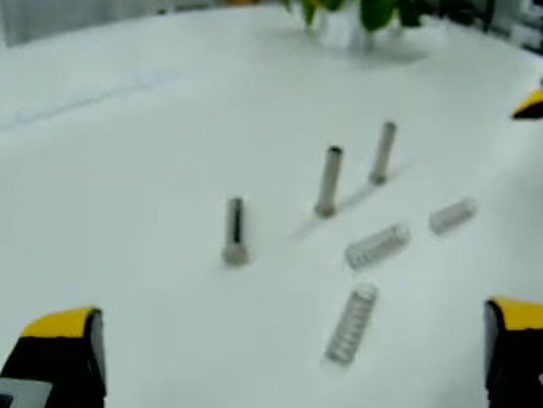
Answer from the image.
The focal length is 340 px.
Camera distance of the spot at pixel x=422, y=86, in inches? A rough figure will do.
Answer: 21 in
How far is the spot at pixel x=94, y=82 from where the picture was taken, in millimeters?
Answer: 460 mm
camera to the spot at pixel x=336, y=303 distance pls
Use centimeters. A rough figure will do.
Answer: 21 cm
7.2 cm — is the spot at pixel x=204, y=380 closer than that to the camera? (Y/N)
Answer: N
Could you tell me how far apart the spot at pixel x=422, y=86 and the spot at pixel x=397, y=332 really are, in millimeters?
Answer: 485 mm
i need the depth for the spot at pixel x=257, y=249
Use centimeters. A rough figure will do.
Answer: 24 cm
